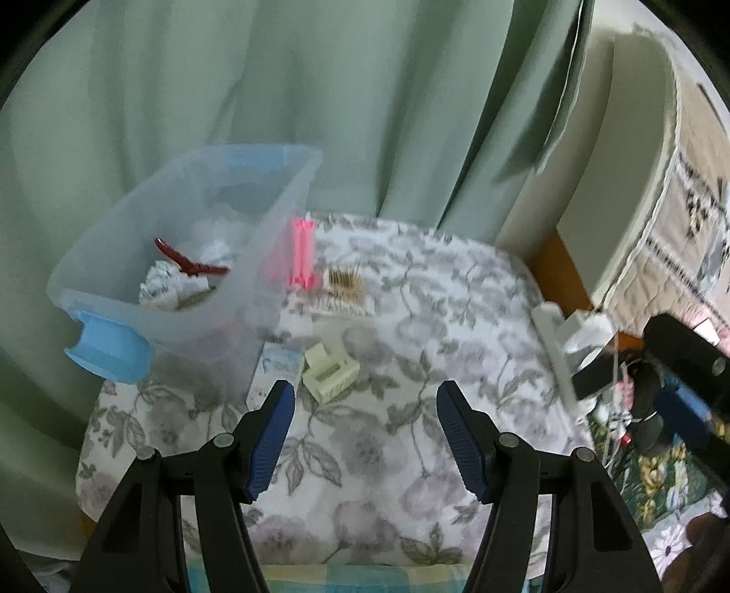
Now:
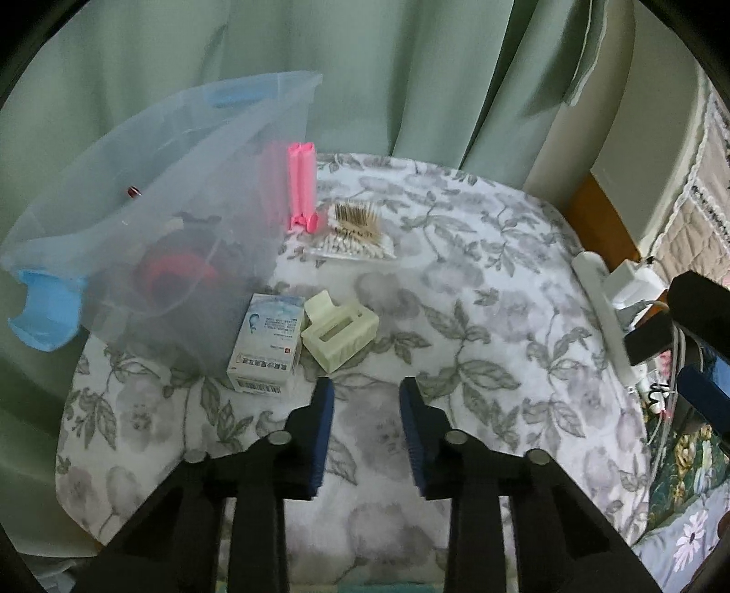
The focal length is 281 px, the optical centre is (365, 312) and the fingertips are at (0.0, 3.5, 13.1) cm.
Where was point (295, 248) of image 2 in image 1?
[295, 303]
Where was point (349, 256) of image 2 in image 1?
[339, 313]
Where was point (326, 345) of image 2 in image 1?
[321, 385]
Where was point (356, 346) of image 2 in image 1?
[342, 386]
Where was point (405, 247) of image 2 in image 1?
[384, 305]
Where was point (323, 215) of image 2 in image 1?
[318, 277]
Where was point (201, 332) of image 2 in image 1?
[221, 367]
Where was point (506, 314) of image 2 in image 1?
[463, 360]
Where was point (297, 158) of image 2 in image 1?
[301, 233]
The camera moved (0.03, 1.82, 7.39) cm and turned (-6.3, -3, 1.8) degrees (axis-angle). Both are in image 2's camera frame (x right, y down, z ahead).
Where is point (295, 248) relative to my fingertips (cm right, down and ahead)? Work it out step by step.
Match in image 1: (295, 303)
Lens distortion: too large to triangulate
Estimated depth: about 28.3 cm
Right of the camera: about -7.4 cm
Down from the camera: about -6.8 cm
From the fingertips = (right, down, depth) - fingertips = (-7.4, -6.8, 28.3) - (0.0, 3.5, 13.1) = (-7.4, -10.3, 15.2) cm
Would the fingertips close on that exact spot? no
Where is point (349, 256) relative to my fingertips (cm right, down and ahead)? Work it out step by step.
Match in image 1: (339, 313)
Lens distortion: small
Corrected for the turn = (339, 313) rotated by (6.3, 3, -1.8) degrees = (353, 283)
Parallax in y = 283 - 256 = 27 px
Pixels from centre = 283 - 312 = -29 px
Depth = (focal length * move down - pixels from centre * move ahead) / parallax = (281 * 1.82 - (-29) * 7.39) / 27 = (511.42 - (-214.31)) / 27 = 725.73 / 27 = 26.9 cm
Right of the camera = (x - centre x) * depth / focal length = (349 - 365) * 26.9 / 281 = -1.5 cm
Down from the camera = (y - centre y) * depth / focal length = (256 - 312) * 26.9 / 281 = -5.4 cm
From the fingertips = (right, down, depth) - fingertips = (-1.5, -5.4, 26.9) - (0.0, 3.5, 13.1) = (-1.5, -8.9, 13.8) cm
Would the fingertips close on that exact spot? no
